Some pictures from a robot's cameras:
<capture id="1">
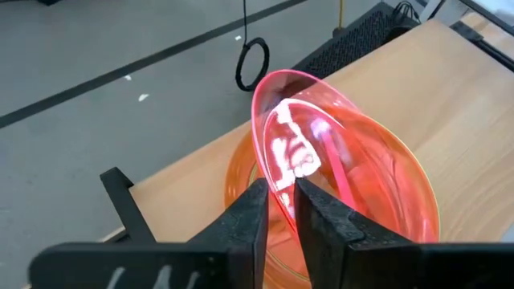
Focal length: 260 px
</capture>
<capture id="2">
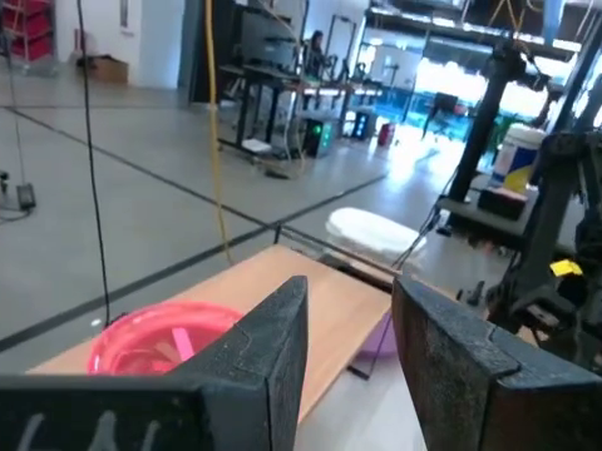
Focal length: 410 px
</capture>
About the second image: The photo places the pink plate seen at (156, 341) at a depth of 36.6 centimeters.
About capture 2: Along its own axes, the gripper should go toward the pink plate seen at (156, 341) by 15.5 centimeters to the left and 16.5 centimeters down.
